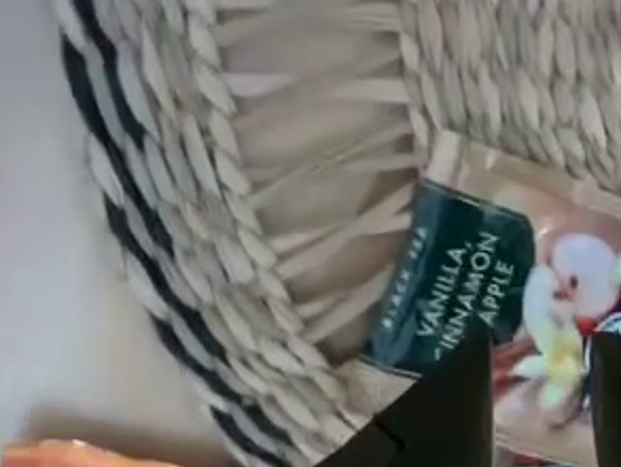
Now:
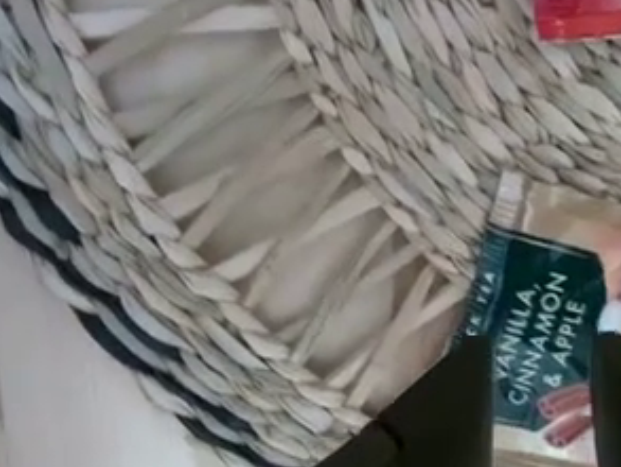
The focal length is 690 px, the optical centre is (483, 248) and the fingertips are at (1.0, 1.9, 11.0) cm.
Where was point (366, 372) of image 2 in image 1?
[308, 250]
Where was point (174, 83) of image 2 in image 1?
out of view
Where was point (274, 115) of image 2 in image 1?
out of view
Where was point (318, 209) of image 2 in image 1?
[352, 75]
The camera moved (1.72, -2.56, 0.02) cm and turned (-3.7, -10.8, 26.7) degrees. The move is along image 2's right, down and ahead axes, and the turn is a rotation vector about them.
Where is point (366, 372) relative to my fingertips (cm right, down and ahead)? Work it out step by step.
Same point in image 1: (308, 250)
Lens distortion: small
With the camera's turn undone = (308, 250) rotated by (3.7, 10.8, -26.7) degrees = (446, 254)
Disparity in y = 254 − 372 = -118 px
Pixels from centre = 254 − 248 = 6 px
Depth = (focal length × move down − pixels from centre × move ahead) ÷ disparity = (690 × (-2.56) − 6 × 0.02) ÷ (-118) = (-1766.4 − 0.12) ÷ (-118) = -1766.52 ÷ (-118) = 15.0 cm
Right of the camera = (x − centre x) × depth ÷ focal length = (366 − 483) × 15.0 ÷ 690 = -2.5 cm
Down from the camera = (y − centre y) × depth ÷ focal length = (372 − 248) × 15.0 ÷ 690 = 2.7 cm
From the fingertips = (right, down, depth) − fingertips = (-2.5, 2.7, 15.0) − (1.0, 1.9, 11.0) = (-3.5, 0.8, 4.0) cm
Between the fingers? no
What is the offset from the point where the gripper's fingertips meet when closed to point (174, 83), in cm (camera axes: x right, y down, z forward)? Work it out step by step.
Same point in image 1: out of view, so can't triangulate
Depth by eye ≈ 12.8 cm
Right of the camera = (x − centre x) × depth ÷ focal length = (174 − 483) × 12.8 ÷ 690 = -5.7 cm
Down from the camera = (y − centre y) × depth ÷ focal length = (83 − 248) × 12.8 ÷ 690 = -3.1 cm
From the fingertips = (right, down, depth) − fingertips = (-5.7, -3.1, 12.8) − (1.0, 1.9, 11.0) = (-6.7, -5.0, 1.8) cm
Between the fingers? no
